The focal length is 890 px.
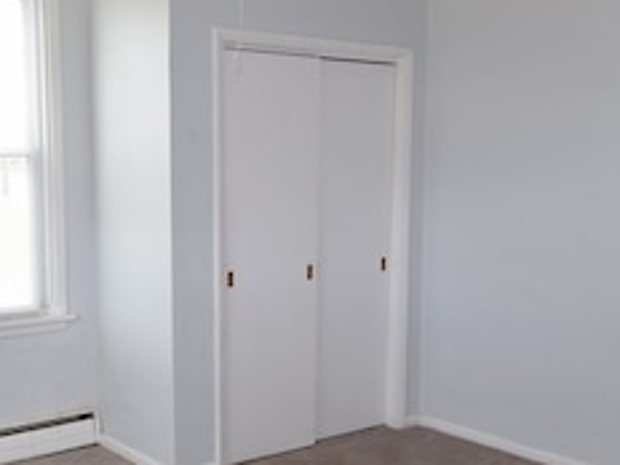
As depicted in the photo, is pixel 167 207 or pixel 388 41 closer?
pixel 167 207

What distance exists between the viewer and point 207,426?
402cm

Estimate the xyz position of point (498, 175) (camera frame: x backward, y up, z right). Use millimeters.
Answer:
(-4495, 275, 904)

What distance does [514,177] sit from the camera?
14.5 feet

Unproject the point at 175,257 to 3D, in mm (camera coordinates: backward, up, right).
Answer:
(-3866, -113, -597)

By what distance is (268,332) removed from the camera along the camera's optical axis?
4278 mm

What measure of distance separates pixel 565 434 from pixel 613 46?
69.2 inches

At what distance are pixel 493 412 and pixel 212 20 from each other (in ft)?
7.76

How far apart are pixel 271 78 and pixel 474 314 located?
5.18ft

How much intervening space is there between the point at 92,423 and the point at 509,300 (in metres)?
2.14

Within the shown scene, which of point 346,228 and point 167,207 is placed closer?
point 167,207

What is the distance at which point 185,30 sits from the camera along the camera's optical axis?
3.81 meters

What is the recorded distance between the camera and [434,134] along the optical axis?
4.76 metres

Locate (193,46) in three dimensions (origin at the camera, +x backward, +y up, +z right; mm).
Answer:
(-3847, 796, -509)

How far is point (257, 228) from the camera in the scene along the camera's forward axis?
4.20m

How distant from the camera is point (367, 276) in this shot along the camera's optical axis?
4707 mm

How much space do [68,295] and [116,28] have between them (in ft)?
4.23

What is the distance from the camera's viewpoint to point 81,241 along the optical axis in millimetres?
4285

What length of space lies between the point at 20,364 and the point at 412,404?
2095mm

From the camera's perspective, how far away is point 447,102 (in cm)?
470
